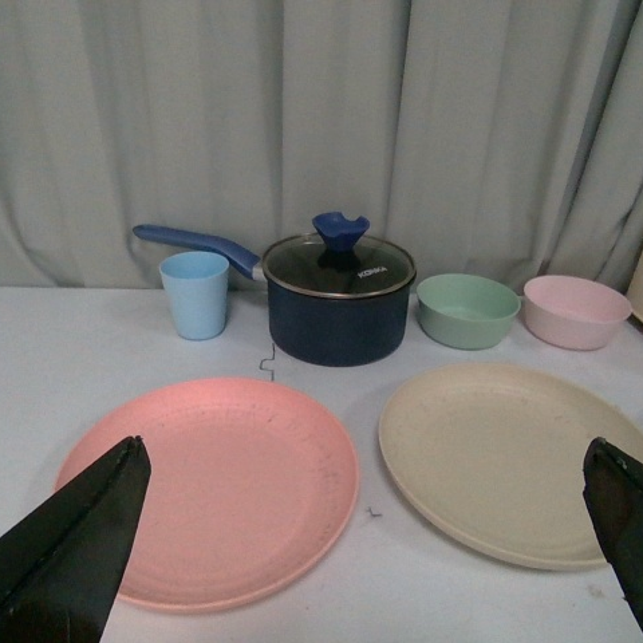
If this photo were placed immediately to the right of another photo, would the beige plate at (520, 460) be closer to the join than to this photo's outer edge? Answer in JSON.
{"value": "no"}
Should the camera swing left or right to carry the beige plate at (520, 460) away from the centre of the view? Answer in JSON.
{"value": "left"}
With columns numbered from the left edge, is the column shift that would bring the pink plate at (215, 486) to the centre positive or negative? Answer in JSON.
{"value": "positive"}
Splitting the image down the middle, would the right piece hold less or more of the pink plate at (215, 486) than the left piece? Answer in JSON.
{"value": "less"}
